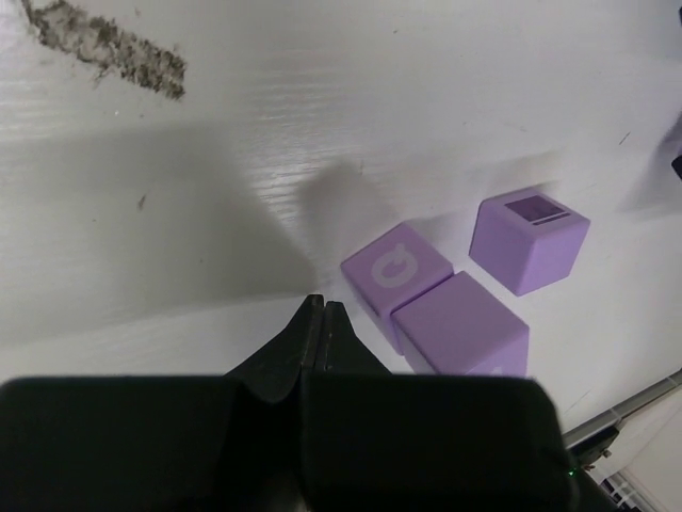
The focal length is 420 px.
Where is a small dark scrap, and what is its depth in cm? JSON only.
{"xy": [96, 40], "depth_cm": 8.6}
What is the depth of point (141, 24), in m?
0.09
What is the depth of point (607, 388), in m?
0.42
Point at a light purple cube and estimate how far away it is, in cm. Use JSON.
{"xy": [529, 237], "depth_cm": 15.1}
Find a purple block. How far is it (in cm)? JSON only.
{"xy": [399, 267], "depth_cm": 14.4}
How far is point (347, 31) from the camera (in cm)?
10.8
